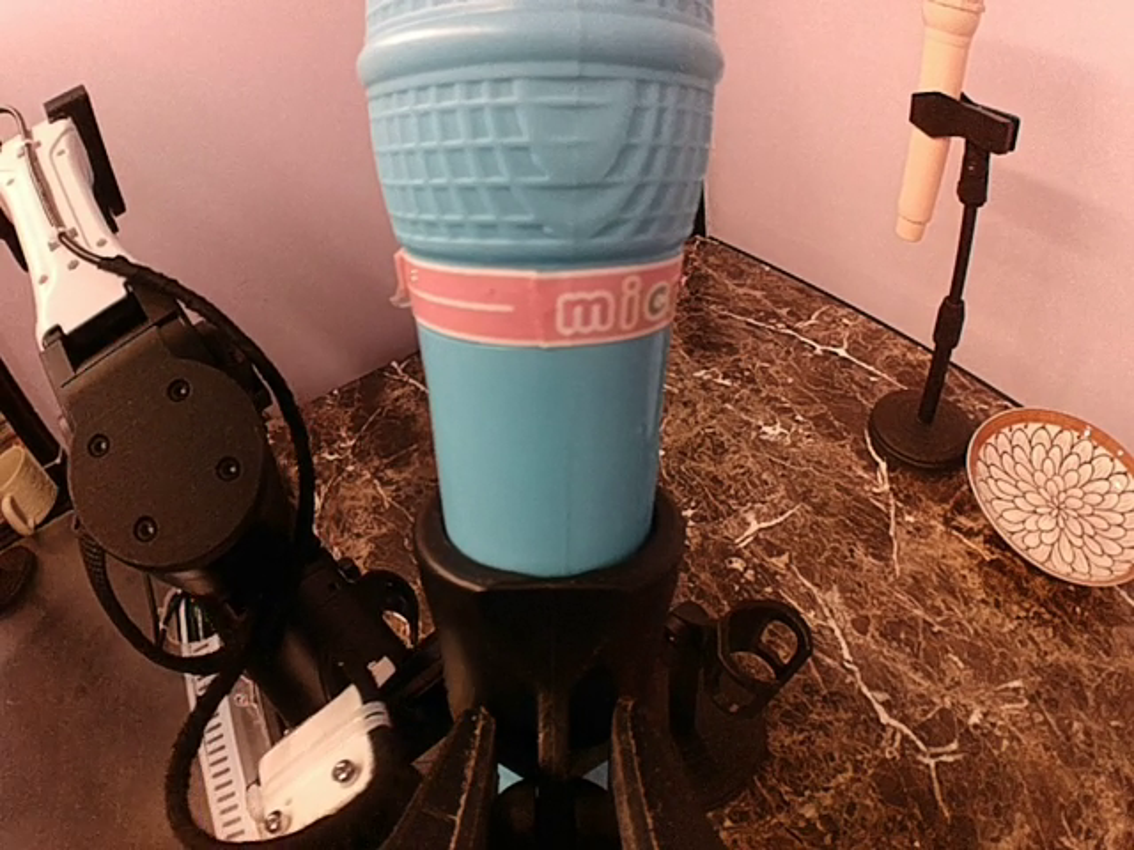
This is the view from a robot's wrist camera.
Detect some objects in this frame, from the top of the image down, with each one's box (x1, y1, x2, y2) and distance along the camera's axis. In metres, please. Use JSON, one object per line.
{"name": "beige toy microphone", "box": [897, 0, 985, 243], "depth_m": 0.285}
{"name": "black microphone stand", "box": [868, 92, 1021, 471], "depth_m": 0.498}

